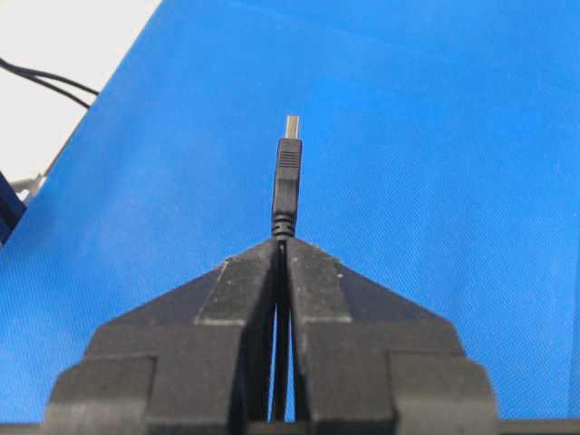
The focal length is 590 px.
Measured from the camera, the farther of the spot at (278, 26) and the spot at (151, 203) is the spot at (278, 26).
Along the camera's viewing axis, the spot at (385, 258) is 26.2 centimeters out.
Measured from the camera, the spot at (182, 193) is 27.9 centimeters away.
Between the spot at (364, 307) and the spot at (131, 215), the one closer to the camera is the spot at (364, 307).
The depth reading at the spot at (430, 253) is 26.4 centimeters.
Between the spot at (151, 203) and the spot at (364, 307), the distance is 20.3 centimeters.
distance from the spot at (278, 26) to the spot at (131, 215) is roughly 13.8 centimeters
